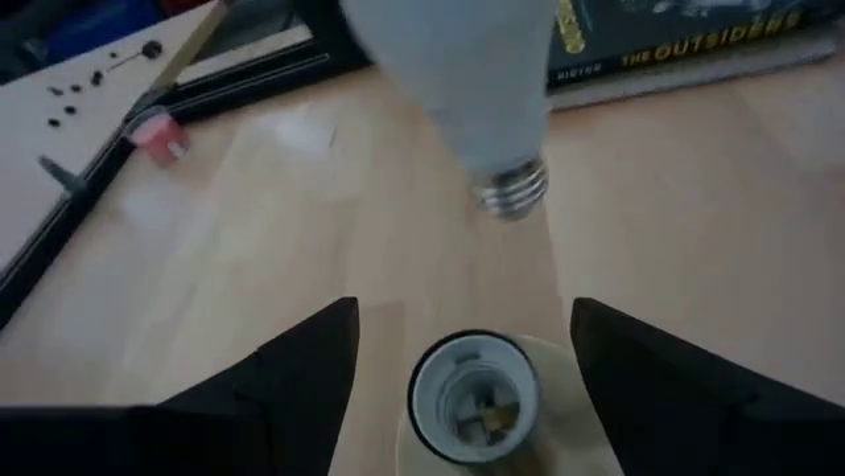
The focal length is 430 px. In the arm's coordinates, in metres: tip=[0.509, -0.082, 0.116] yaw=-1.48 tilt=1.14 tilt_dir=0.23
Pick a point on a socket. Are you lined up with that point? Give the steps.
Socket: at (472, 397)
Going straight down, the gripper lands at: (489, 373)
Offset right in the image ≈ -0.008 m
Offset up in the image ≈ -0.003 m
Image right, in the arm's axes = (cos(yaw), sin(yaw)) = (cos(-1.48), sin(-1.48)) = (0.091, -0.996)
Image up, in the arm's axes = (-sin(yaw), cos(yaw)) = (0.996, 0.091)
Move = offset right * image right + offset up * image up = -0.008 * (0.091, -0.996) + (-0.003) * (0.996, 0.091) = (-0.004, 0.008) m
Goal = tip + move = (0.509, -0.082) + (-0.004, 0.008) = (0.505, -0.074) m
Distance to move = sqrt((-0.004)^2 + 0.008^2) = 0.009 m
Lined up (within 0.02 m)? 0.009 < 0.02, so yes
